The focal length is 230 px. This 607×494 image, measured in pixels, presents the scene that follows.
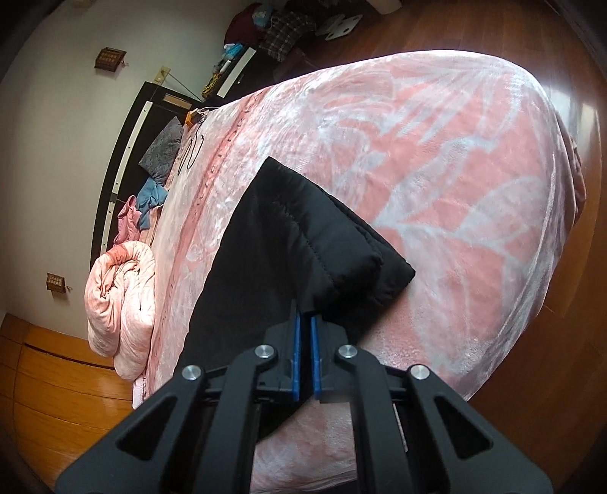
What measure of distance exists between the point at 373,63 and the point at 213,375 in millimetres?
325

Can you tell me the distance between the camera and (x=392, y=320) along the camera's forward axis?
0.13m

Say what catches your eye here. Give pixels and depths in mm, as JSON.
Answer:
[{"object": "black headboard", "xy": [125, 159], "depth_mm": 1340}, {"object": "pants", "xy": [304, 243], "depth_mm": 153}, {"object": "rolled pink quilt", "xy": [121, 300], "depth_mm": 781}]

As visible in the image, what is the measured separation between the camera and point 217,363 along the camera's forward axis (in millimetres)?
231

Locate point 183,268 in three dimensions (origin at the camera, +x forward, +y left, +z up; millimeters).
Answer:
(499, 290, -45)

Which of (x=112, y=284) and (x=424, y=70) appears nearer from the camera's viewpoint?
(x=424, y=70)

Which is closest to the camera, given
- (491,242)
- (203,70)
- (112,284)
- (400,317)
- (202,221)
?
(491,242)

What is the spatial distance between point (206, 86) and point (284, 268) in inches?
69.86

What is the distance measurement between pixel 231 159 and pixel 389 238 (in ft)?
1.29

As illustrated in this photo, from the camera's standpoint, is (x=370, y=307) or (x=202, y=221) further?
(x=202, y=221)

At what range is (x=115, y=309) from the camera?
0.74m

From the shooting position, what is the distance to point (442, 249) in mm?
114

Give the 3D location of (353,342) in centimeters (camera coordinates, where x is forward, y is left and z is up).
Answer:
(13.4, -3.0, -5.7)

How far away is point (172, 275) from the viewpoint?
0.60 metres

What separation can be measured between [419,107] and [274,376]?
0.660ft

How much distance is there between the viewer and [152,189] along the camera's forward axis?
132.9cm

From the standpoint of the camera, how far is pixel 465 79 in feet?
0.38

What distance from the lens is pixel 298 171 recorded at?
0.24 m
